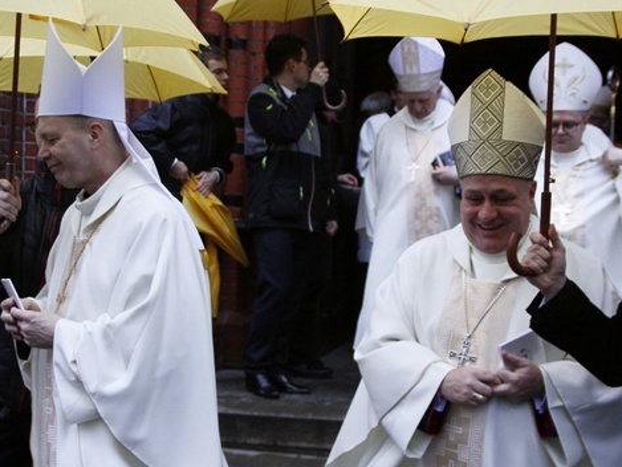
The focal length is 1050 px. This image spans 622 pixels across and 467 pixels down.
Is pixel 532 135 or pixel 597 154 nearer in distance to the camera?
pixel 532 135

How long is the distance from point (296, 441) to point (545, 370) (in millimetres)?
2841

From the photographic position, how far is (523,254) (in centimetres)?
325

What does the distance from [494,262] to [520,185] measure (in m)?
0.27

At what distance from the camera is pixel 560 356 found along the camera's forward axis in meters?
3.16

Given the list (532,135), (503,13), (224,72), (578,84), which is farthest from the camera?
(224,72)

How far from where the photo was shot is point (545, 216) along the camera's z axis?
310cm

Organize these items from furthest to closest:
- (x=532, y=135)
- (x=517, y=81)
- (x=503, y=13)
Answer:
(x=517, y=81), (x=532, y=135), (x=503, y=13)

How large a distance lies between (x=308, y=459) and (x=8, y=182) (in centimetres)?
252

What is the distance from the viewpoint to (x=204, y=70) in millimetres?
4717

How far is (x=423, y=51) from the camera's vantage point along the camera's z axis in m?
5.69

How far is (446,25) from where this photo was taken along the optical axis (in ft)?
11.9

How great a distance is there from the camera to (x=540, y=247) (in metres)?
2.96

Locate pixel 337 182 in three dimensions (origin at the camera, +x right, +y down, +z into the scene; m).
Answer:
(0.18, -0.35, 7.20)

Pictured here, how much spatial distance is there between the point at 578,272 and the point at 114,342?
4.73ft

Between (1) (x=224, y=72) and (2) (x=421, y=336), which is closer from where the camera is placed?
(2) (x=421, y=336)

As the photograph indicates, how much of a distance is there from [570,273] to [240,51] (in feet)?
13.9

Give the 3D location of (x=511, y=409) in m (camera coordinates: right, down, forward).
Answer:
(0.59, 0.52, 3.12)

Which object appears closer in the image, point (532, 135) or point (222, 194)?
point (532, 135)

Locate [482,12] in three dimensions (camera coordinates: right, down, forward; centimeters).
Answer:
(44, -57, 270)

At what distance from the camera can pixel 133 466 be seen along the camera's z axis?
322 centimetres

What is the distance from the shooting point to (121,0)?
3.44 meters

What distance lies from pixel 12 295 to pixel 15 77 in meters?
0.88
